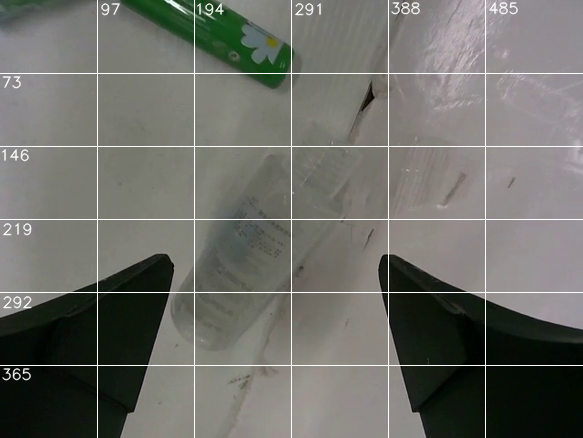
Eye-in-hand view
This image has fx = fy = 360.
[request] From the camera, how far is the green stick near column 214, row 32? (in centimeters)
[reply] Around 13.7 cm.
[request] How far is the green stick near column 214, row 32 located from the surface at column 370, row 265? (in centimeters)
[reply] Around 13.3 cm.
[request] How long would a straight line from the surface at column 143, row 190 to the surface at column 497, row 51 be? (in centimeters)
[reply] Around 17.5 cm.
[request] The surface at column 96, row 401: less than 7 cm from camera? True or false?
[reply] False.
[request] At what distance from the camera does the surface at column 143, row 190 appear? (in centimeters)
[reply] Around 18.3 cm.
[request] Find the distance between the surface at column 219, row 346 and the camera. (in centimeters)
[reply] Around 17.6 cm.
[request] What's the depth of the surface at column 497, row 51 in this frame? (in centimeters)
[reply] Around 14.8 cm.
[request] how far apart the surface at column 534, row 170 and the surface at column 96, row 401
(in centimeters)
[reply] Around 19.6 cm.
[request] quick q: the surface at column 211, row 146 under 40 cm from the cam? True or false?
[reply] True.
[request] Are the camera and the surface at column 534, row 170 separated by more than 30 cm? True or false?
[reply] False.
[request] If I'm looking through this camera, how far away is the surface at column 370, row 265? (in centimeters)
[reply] Around 19.4 cm.
